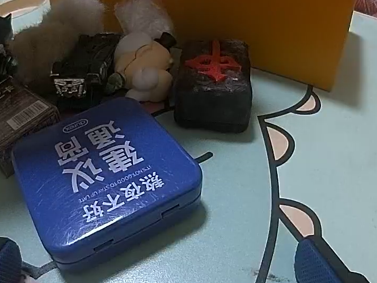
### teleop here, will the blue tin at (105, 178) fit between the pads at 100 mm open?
Yes.

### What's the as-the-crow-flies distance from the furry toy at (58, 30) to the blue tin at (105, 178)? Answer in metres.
Estimated: 0.108 m.

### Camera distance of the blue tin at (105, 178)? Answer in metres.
Estimated at 0.127 m.

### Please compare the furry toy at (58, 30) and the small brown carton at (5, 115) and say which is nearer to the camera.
It's the small brown carton.

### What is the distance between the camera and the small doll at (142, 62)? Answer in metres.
It's 0.176 m away.

